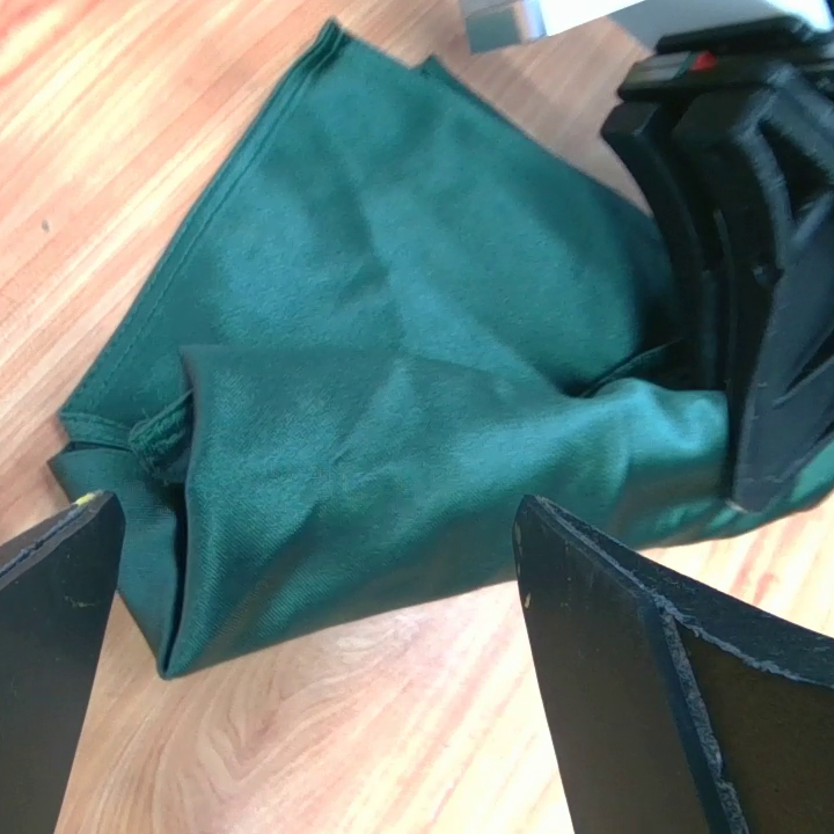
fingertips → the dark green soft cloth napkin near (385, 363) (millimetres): 65
